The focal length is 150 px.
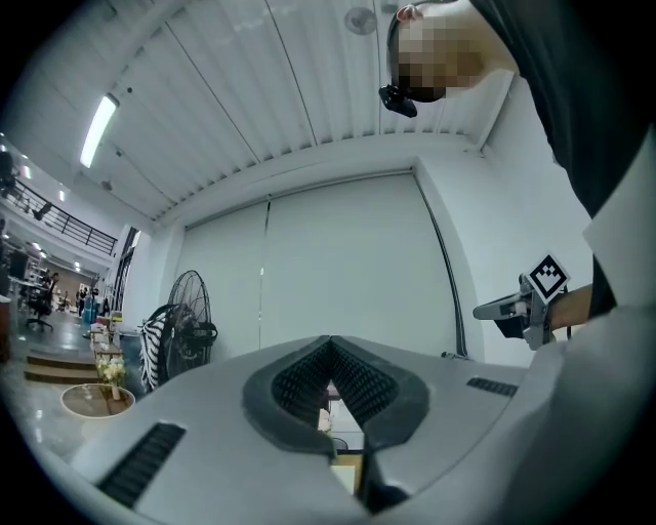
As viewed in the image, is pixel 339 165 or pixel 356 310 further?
pixel 339 165

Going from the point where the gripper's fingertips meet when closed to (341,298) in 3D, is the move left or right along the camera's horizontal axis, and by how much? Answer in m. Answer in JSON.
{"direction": "right", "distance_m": 0.096}

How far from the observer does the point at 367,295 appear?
3.812ft

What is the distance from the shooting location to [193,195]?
1.662 m

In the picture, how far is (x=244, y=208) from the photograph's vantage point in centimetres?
165.6

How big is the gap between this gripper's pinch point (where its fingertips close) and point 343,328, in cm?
111.5

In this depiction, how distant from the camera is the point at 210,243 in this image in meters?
1.628

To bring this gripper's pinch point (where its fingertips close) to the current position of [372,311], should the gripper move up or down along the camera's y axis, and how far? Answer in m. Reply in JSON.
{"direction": "down", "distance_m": 0.319}

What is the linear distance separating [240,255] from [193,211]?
3.741ft

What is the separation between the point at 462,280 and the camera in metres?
0.980

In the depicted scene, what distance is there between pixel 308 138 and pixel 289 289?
1.471 meters

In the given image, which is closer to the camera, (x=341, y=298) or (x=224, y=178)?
(x=341, y=298)

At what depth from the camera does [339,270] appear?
125.3 cm

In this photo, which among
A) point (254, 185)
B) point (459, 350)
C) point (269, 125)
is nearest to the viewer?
point (459, 350)

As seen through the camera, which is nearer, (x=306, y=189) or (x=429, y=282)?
(x=429, y=282)

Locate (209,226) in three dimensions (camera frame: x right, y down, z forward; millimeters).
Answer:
(-1561, -478, 1718)

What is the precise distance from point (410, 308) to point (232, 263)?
1.724 m

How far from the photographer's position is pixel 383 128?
1202 millimetres

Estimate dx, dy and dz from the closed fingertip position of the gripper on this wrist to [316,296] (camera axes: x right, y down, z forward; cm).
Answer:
(-10.7, 22.4, 111.5)

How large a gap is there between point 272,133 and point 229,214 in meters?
1.067

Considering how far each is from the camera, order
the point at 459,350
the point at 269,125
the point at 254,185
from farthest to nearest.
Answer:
1. the point at 254,185
2. the point at 269,125
3. the point at 459,350

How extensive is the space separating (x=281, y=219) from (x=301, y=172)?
51.7cm

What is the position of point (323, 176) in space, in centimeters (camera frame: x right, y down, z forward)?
(-5.2, -87.2, 145.9)

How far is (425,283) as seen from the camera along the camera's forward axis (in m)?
1.111

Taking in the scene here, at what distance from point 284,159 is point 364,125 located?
874mm

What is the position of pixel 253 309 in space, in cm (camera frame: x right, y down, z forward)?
(-67.7, 42.4, 129.2)

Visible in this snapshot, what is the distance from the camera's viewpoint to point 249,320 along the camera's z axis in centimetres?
127.0
